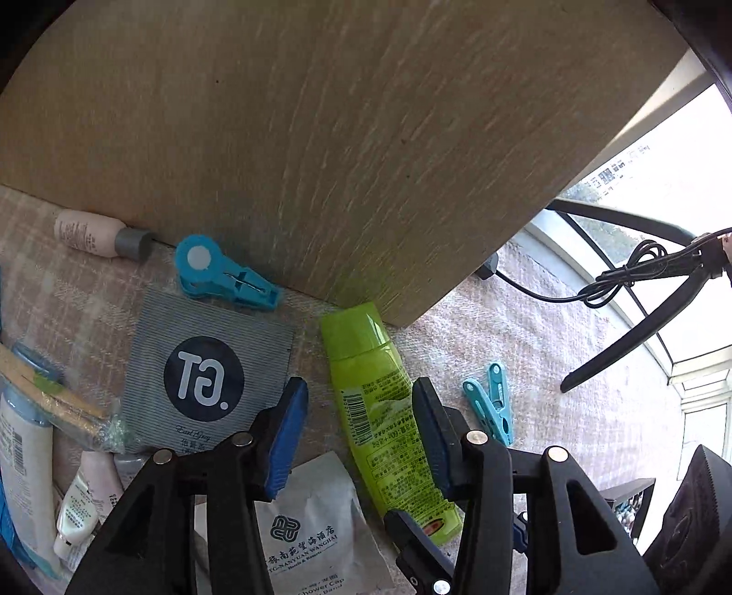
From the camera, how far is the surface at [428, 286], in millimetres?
117 mm
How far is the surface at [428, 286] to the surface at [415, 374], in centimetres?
5.3 cm
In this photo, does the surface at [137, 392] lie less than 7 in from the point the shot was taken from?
Yes
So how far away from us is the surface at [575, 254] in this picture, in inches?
9.2 in
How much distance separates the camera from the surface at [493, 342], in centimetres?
17.4 cm
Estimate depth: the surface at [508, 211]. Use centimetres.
7.7 cm
